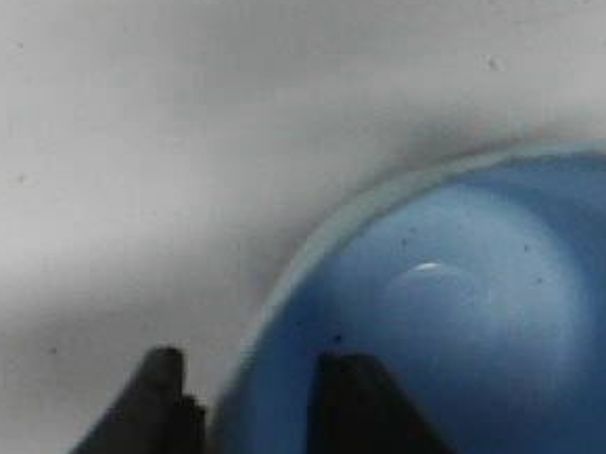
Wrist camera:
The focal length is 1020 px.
Q1. How far is the spot at pixel <276, 84> from where the picture was taken? (Unit: cm) Just the number.
A1. 17.7

Q2. Determine the distance from the spot at pixel <324, 187> to the spot at pixel <74, 151>. (Unit: cm) Just the number.
A2. 4.4

Q3. Would the spot at pixel <228, 61> be more than 10 centimeters from the camera in this shot? (yes/no)
A3. Yes

Q4. For this image, is the spot at pixel <561, 268> less than 30 centimeters away from the camera? (yes/no)
A4. Yes

Q5. what's the real distance the spot at pixel <364, 379> to the spot at pixel <561, 268>
(Unit: cm) Just the number.
A5. 7.3

Q6. The spot at pixel <364, 379>: more than 20 centimeters from the lens or not? (yes/no)
A6. No

